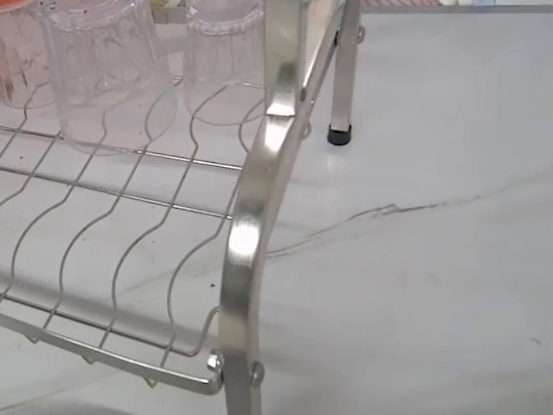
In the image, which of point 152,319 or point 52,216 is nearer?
point 152,319

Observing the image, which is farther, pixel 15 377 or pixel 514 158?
pixel 514 158

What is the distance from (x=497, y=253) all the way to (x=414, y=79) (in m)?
0.158

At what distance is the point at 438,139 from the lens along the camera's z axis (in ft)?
1.423

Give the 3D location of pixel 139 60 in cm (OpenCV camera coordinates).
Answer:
(-8.5, -8.4, 32.8)

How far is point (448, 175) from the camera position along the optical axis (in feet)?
1.347

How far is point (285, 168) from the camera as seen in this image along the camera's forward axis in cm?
20.8

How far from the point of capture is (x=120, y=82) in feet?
1.103

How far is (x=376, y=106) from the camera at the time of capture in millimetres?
457

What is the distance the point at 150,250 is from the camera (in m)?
0.364

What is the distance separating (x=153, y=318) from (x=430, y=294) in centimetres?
15.9

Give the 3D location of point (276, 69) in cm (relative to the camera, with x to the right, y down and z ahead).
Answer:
(-0.2, -4.5, 20.3)

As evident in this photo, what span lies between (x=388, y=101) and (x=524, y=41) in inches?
4.68

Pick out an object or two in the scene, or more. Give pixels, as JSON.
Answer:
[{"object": "pink tumbler", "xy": [9, 35]}]

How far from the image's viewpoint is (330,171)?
413mm

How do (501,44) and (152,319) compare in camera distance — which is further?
(501,44)

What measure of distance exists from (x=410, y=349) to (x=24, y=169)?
0.983ft

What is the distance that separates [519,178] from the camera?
409mm
